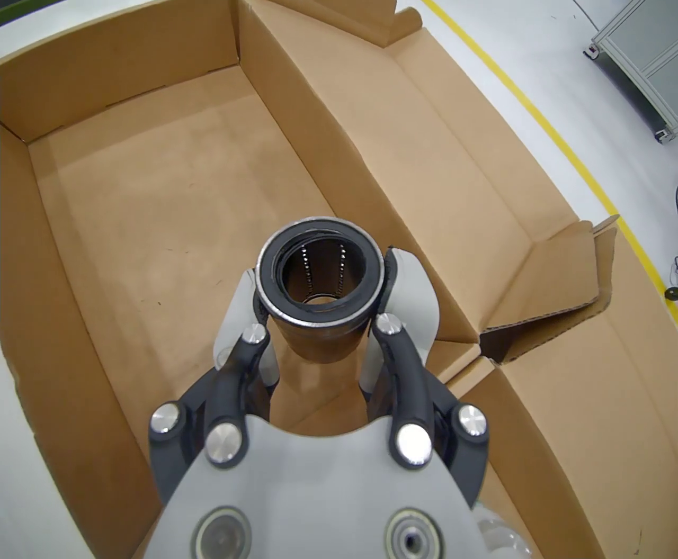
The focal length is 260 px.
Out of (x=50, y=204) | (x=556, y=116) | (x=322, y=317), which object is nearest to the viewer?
(x=322, y=317)

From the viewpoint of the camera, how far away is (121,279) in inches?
7.17

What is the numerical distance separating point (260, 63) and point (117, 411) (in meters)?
0.283

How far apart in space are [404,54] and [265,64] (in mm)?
213

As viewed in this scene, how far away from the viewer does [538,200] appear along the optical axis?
27.8 cm

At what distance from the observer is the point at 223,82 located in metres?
0.237

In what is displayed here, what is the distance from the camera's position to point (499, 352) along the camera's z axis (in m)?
0.141

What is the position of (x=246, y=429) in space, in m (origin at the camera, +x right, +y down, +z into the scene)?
(-0.020, 0.039, 0.061)

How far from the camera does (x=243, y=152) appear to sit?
0.727ft

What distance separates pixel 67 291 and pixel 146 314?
56 millimetres

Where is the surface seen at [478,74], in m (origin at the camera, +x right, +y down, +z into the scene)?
(0.806, -1.045, 1.289)

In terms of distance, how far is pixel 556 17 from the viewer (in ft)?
6.094

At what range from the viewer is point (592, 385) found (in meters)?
0.174

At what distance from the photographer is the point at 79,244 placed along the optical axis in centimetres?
18.3

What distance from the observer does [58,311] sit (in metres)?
0.152

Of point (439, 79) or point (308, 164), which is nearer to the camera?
point (308, 164)

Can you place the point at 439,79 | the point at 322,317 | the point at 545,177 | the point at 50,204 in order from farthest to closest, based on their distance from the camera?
the point at 439,79 > the point at 545,177 > the point at 50,204 > the point at 322,317

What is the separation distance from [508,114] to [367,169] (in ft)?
5.253

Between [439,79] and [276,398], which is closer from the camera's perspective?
[276,398]

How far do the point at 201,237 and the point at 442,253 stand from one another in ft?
0.577

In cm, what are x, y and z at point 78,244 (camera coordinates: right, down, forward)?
(-18.9, -1.8, 18.3)

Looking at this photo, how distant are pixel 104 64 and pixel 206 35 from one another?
8.6cm
